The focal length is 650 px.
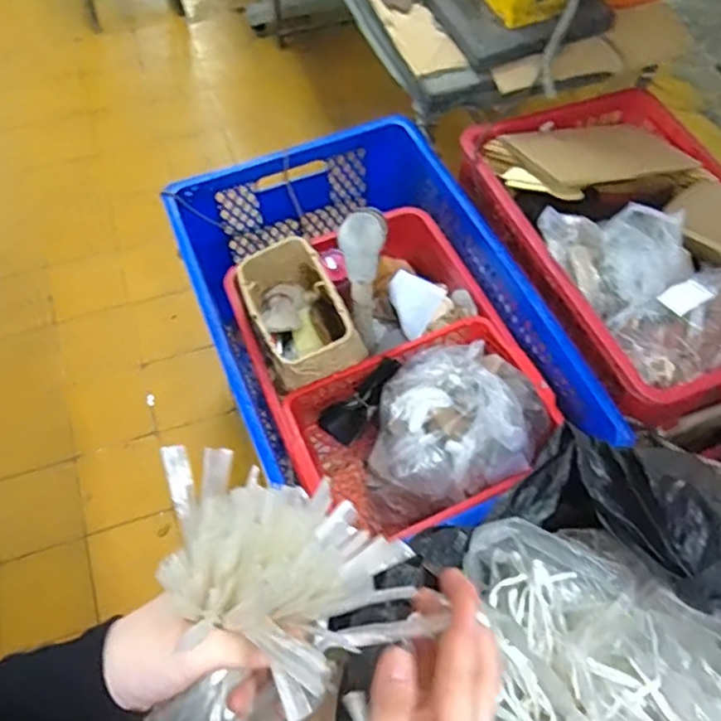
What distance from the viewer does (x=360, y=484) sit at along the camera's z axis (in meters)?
1.095

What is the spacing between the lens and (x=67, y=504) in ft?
4.852

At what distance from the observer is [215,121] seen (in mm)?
2025

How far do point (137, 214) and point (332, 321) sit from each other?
0.994 m

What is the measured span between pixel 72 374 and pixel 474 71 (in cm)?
119.6

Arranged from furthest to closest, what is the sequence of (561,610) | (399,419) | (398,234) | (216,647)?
1. (398,234)
2. (399,419)
3. (561,610)
4. (216,647)

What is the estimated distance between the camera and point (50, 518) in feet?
4.821

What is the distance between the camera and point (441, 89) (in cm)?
114.5

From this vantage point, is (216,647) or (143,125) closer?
(216,647)

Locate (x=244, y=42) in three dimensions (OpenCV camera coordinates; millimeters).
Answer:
(-396, -1082, 2198)

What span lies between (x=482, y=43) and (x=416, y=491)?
30.61 inches

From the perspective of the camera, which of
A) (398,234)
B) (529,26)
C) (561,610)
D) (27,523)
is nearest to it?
(561,610)

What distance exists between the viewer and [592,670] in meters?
0.583

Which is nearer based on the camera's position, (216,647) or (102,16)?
(216,647)

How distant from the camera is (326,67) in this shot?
2140mm

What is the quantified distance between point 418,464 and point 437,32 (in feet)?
2.569

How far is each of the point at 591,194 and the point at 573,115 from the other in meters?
0.192

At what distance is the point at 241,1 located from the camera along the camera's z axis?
87.37 inches

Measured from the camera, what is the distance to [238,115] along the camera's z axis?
2.216 meters

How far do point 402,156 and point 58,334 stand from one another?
1.035m

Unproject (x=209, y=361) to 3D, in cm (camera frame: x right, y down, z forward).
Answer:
(-39.5, 0.3, 168.7)

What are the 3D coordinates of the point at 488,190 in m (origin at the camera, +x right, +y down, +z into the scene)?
(0.225, -0.300, 1.136)

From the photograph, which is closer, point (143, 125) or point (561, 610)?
point (561, 610)
